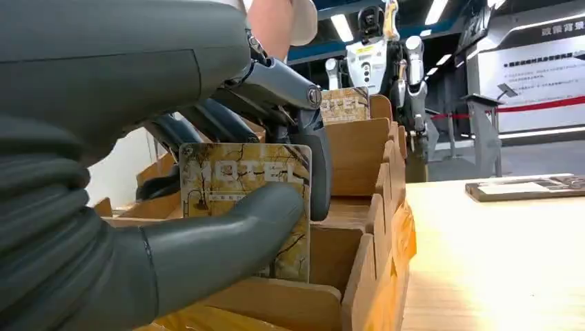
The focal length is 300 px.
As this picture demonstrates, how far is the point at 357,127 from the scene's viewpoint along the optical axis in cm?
22.7

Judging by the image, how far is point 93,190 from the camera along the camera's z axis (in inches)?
22.09
